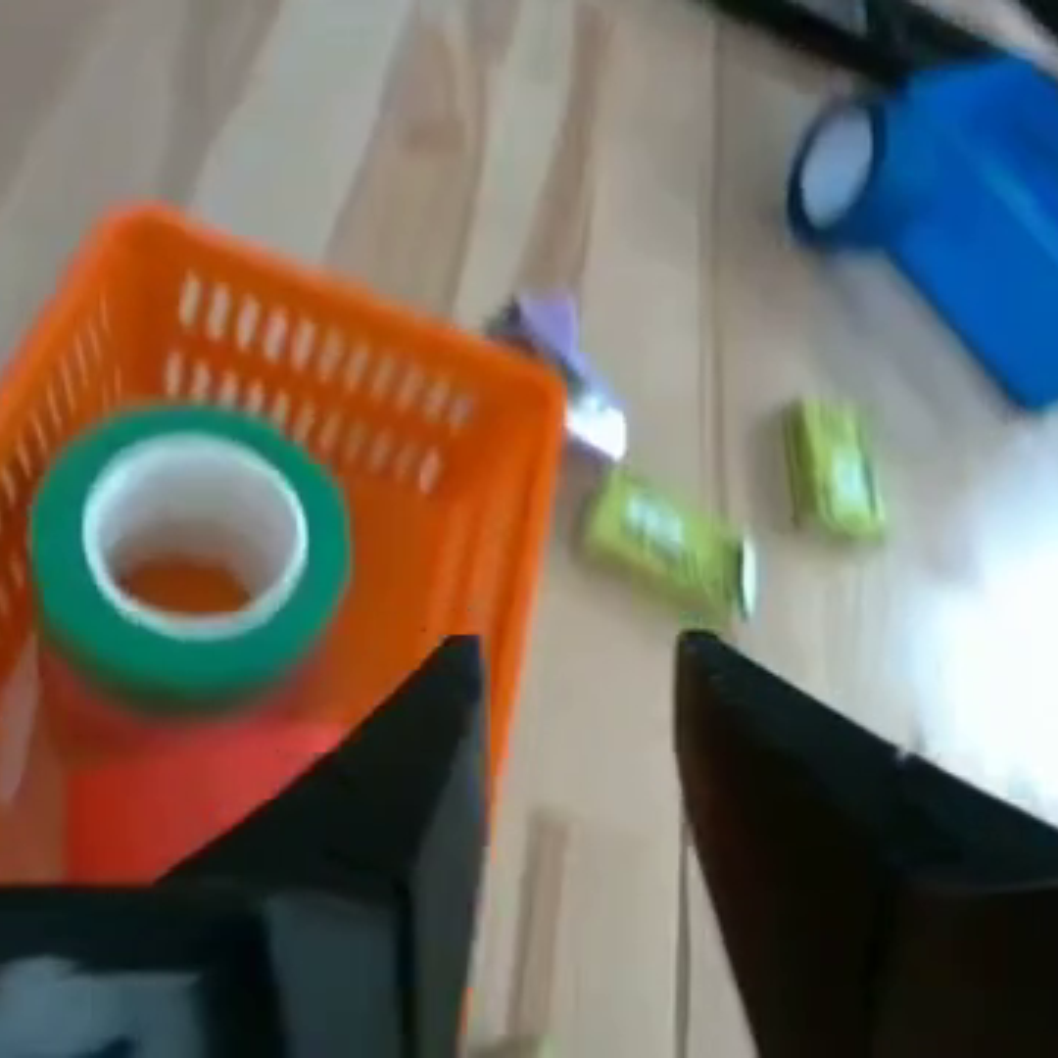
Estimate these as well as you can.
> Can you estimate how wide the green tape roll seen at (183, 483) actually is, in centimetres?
Around 5.8 cm
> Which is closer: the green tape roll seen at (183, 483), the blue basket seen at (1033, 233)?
The green tape roll
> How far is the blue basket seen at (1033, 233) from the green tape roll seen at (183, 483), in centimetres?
Around 33.7 cm
